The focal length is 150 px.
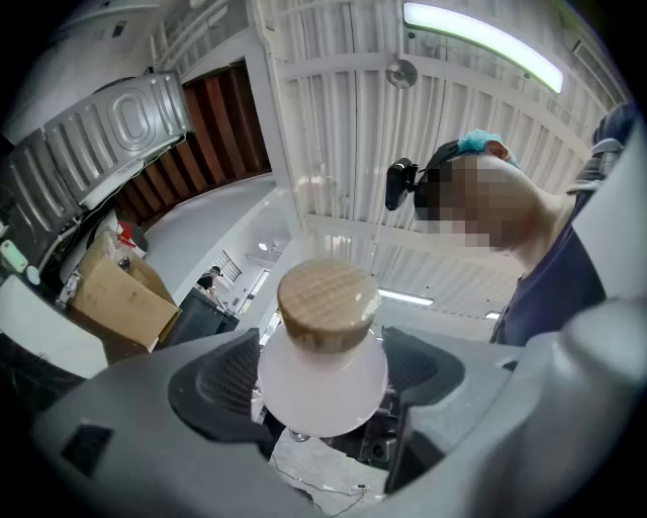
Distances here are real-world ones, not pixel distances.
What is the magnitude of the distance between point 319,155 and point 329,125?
31.2cm

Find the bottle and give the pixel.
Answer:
(324,379)

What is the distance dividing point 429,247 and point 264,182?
2.203 metres

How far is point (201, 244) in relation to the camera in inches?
42.37

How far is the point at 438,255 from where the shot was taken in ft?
5.858

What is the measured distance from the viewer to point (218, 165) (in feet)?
4.592

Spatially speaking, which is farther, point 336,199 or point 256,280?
point 256,280

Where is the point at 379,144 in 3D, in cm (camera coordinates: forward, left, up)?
(115.1, -50.2, 102.2)

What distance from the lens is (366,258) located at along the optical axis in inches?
93.92

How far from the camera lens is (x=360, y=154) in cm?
128.9

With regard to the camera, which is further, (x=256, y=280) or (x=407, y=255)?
(x=256, y=280)

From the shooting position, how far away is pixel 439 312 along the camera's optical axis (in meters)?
2.811

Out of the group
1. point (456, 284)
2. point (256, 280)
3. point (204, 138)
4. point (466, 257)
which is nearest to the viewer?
point (204, 138)

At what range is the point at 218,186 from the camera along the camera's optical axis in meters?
1.513

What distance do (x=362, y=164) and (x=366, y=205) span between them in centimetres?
48.2

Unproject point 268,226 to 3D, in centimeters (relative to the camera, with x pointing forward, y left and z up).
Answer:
(555.6, 210.1, 118.8)

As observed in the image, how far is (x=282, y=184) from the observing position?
157.6 centimetres

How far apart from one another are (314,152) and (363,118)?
58.2 cm
